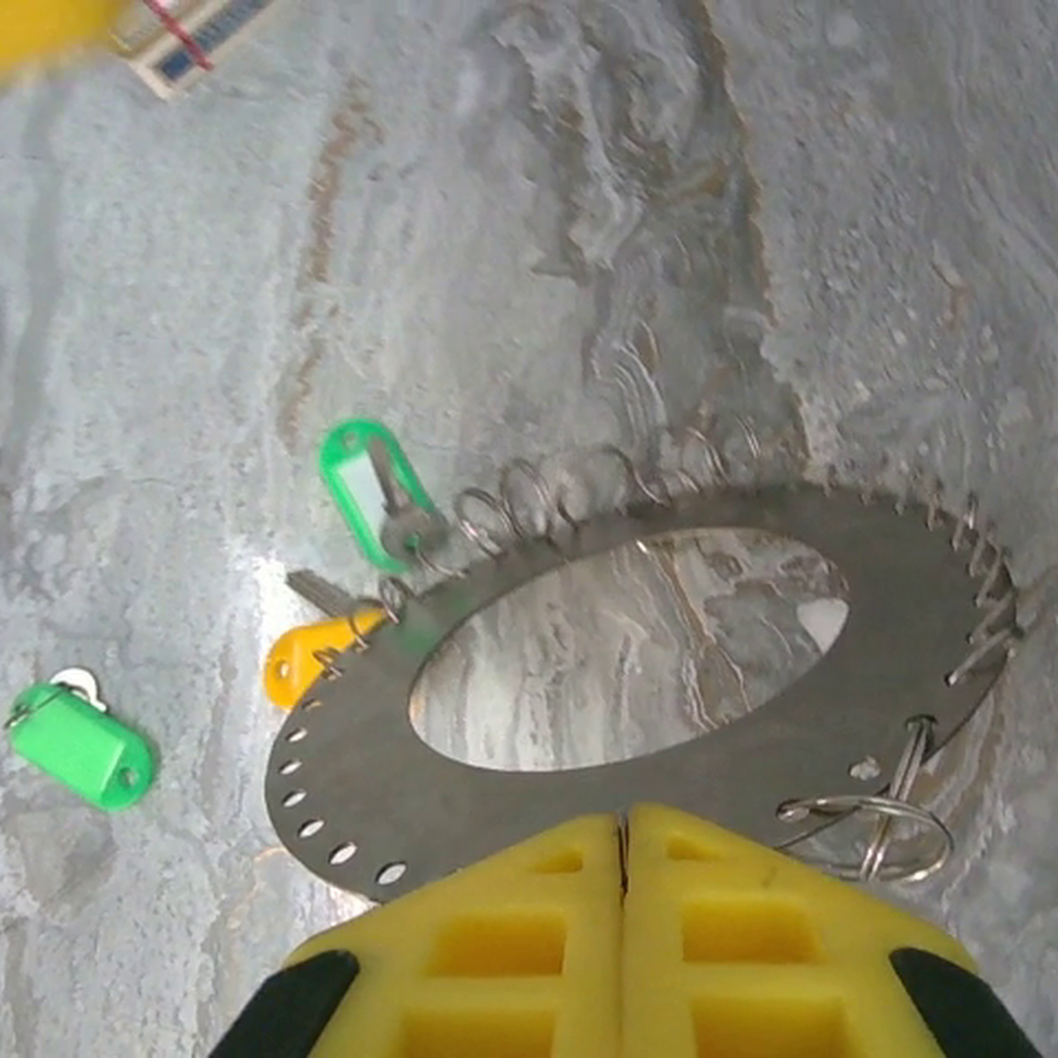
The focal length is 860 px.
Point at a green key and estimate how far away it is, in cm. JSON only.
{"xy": [65, 732], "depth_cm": 23.8}
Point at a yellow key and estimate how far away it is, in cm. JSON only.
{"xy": [294, 660], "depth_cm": 23.4}
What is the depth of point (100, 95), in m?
0.292
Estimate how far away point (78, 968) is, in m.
0.230
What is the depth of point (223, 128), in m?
0.281
